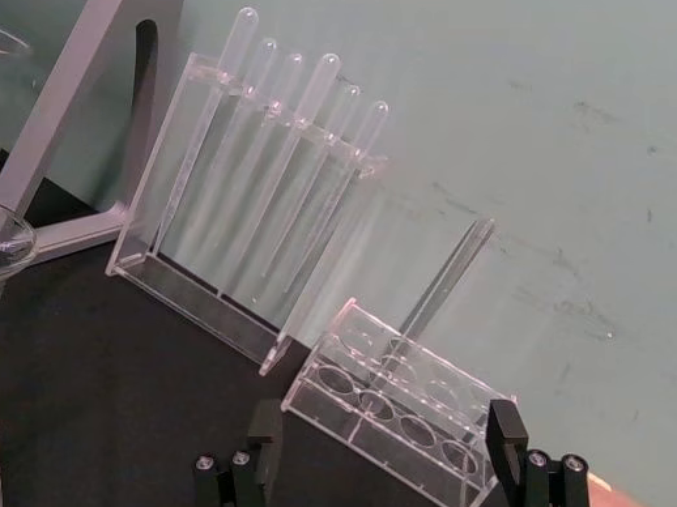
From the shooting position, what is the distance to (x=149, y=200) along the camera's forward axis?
0.410 m

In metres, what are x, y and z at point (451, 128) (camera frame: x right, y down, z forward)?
(0.086, -0.094, 0.385)

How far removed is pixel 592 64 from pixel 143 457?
0.378m

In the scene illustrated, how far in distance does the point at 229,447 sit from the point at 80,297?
0.159 m

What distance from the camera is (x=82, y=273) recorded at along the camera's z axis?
0.402m

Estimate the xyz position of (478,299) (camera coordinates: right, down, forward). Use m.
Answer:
(0.113, 0.037, 0.409)

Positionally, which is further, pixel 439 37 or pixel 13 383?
pixel 439 37

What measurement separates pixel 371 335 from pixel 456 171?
0.493 ft

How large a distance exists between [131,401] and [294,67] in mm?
244

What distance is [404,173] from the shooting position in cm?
40.5

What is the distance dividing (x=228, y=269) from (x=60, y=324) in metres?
0.151

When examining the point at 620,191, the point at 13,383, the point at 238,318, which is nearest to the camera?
the point at 13,383

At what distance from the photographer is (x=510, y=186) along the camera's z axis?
15.01 inches

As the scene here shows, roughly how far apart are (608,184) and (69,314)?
1.275 feet

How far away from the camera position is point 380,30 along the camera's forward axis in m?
0.386

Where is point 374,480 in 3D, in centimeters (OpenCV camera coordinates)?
(2.5, 15.8, 35.6)

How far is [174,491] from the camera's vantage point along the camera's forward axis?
27.9 cm

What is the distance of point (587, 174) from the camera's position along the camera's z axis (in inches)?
14.27

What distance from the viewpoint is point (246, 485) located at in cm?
13.1

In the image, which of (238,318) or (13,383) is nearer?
(13,383)

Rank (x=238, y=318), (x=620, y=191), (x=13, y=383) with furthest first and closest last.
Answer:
(x=238, y=318)
(x=620, y=191)
(x=13, y=383)

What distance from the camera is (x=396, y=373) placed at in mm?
430
